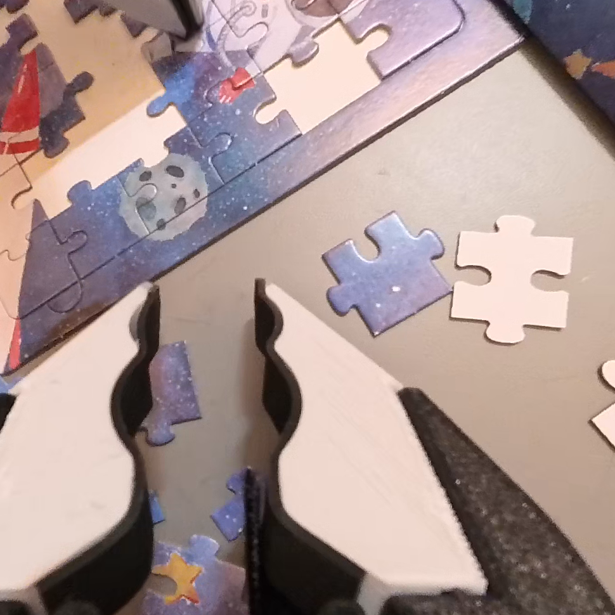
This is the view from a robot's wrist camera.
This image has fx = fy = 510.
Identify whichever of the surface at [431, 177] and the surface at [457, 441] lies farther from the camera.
The surface at [431, 177].

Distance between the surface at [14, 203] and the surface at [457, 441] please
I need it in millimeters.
Roughly 178 mm.

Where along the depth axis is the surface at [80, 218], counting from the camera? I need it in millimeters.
Roughly 179 mm.

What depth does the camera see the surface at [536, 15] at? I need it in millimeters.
Roughly 174 mm.

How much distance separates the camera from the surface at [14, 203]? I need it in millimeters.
Roughly 182 mm.

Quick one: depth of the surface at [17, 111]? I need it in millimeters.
Roughly 186 mm.

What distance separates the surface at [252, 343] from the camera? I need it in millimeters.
Roughly 169 mm.

